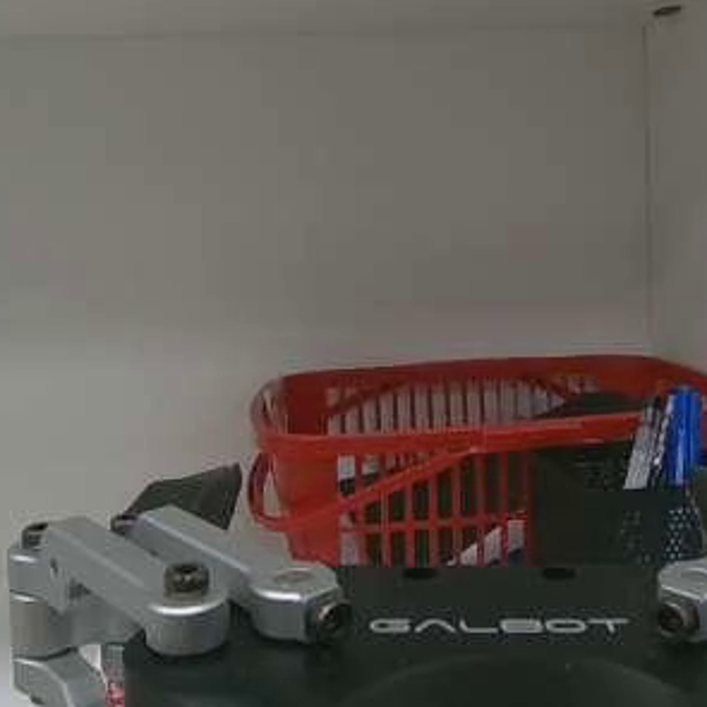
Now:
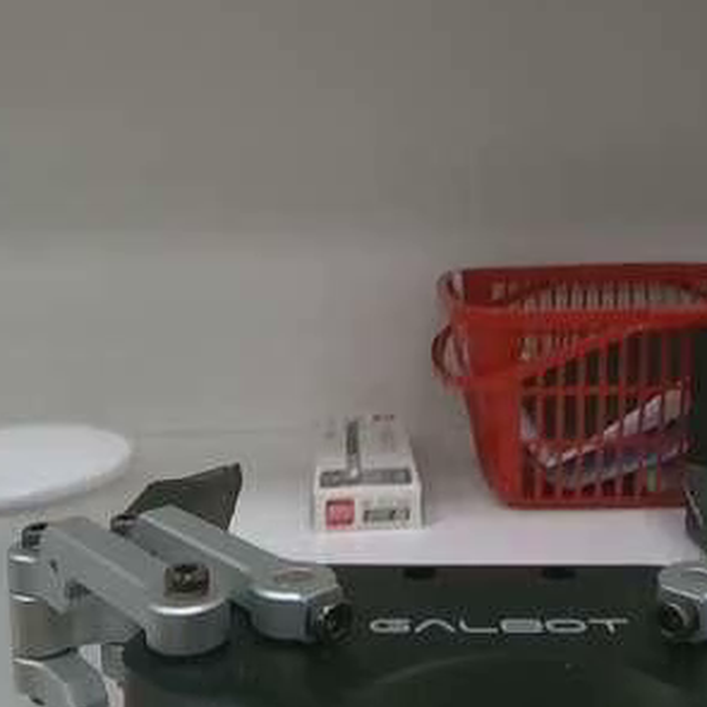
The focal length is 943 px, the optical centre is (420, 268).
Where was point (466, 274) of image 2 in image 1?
[291, 384]
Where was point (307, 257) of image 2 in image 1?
[115, 366]
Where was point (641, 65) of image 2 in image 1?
[482, 144]
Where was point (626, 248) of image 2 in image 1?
[475, 343]
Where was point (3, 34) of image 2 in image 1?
out of view
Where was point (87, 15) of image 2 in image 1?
out of view
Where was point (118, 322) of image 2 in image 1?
out of view
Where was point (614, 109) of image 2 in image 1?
[456, 191]
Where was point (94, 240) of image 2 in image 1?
out of view
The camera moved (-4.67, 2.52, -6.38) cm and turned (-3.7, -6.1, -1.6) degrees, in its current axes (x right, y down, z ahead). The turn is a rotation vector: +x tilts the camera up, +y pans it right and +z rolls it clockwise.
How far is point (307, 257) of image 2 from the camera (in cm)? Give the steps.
Same point in image 1: (115, 366)
Lens distortion: small
Corrected for the turn = (115, 366) rotated by (3.7, 6.1, 1.6) degrees = (222, 296)
Shift in x = 222 - 307 = -85 px
Pixels from centre = 222 - 420 = -198 px
Depth = (focal length * move right - pixels from centre * move ahead) / shift = (943 * (-4.67) - (-198) * (-6.38)) / (-85) = (-4403.81 - 1263.24) / (-85) = -5667.05 / (-85) = 66.7 cm
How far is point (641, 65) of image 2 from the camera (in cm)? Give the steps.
Same point in image 1: (482, 144)
Lens distortion: small
Corrected for the turn = (482, 144) rotated by (3.7, 6.1, 1.6) degrees = (590, 83)
Shift in x = 590 - 641 = -51 px
Pixels from centre = 590 - 420 = 170 px
Depth = (focal length * move right - pixels from centre * move ahead) / shift = (943 * (-4.67) - 170 * (-6.38)) / (-51) = (-4403.81 - (-1084.6)) / (-51) = -3319.21 / (-51) = 65.1 cm
